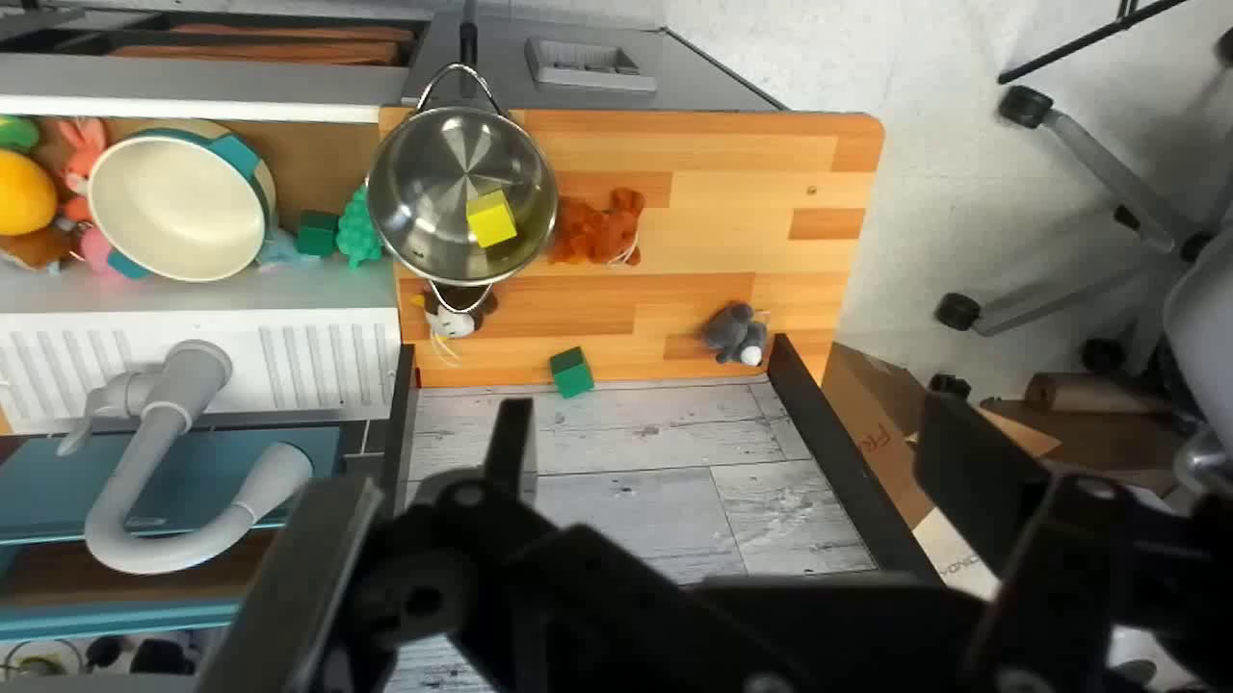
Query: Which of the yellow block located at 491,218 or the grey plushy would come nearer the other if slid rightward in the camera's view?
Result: the yellow block
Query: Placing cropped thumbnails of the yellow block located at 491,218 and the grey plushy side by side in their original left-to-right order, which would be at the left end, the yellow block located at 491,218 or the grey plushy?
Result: the yellow block
